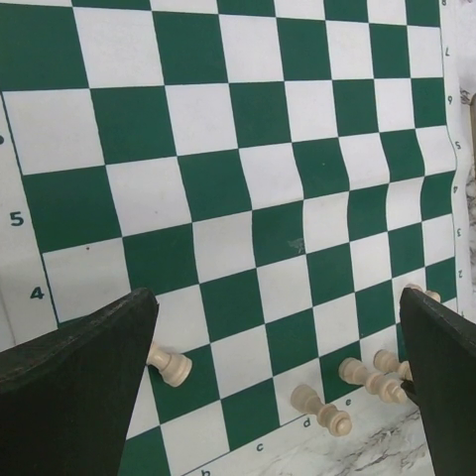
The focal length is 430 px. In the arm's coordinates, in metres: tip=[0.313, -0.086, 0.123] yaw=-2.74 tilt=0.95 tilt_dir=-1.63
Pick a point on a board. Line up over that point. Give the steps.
Board: pixel (210, 148)
Spot straight below the gripper: (180, 267)
Offset right in the image ≈ 0.016 m
Offset up in the image ≈ 0.067 m
Image right, in the arm's axes = (cos(yaw), sin(yaw)) = (cos(-2.74), sin(-2.74)) = (-0.920, -0.391)
Image up, in the arm's axes = (-sin(yaw), cos(yaw)) = (0.391, -0.920)
Move = offset right × image right + offset up × image up = 0.016 × (-0.920, -0.391) + 0.067 × (0.391, -0.920) = (0.011, -0.068) m
Target = tip + move = (0.313, -0.086) + (0.011, -0.068) = (0.324, -0.154) m
Length of the move = √(0.011² + (-0.068)²) = 0.069 m
Lined up before moving (within 0.02 m)? 0.069 ≥ 0.02, so no
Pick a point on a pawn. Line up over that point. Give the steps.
Pawn: pixel (332, 418)
Spot straight below the gripper: (180, 267)
Offset right in the image ≈ 0.078 m
Offset up in the image ≈ -0.092 m
Image right, in the arm's axes = (cos(yaw), sin(yaw)) = (cos(-2.74), sin(-2.74)) = (-0.920, -0.391)
Image up, in the arm's axes = (-sin(yaw), cos(yaw)) = (0.391, -0.920)
Move = offset right × image right + offset up × image up = 0.078 × (-0.920, -0.391) + (-0.092) × (0.391, -0.920) = (-0.108, 0.054) m
Target = tip + move = (0.313, -0.086) + (-0.108, 0.054) = (0.205, -0.032) m
Length of the move = √((-0.108)² + 0.054²) = 0.121 m
Lined up before moving (within 0.02 m)? 0.121 ≥ 0.02, so no
